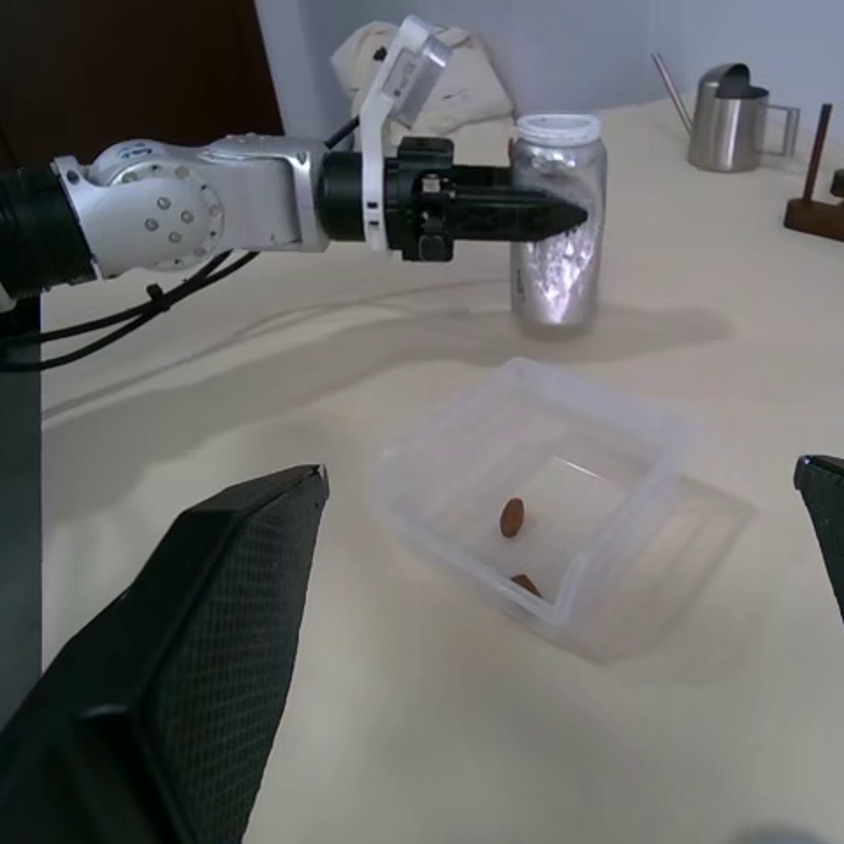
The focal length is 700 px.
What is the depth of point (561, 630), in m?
0.270
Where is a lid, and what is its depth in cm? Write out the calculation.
Pixel: (549, 130)
Endpoints: (517, 130), (600, 130)
Size in pixels = 600 - 517 = 83 px
Physical size ≈ 4.3 cm
Distance from the camera = focal length * physical size / size in pixels = 700 * 4.3 / 83 = 36.3 cm
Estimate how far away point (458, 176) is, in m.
0.373
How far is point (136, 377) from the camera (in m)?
0.422
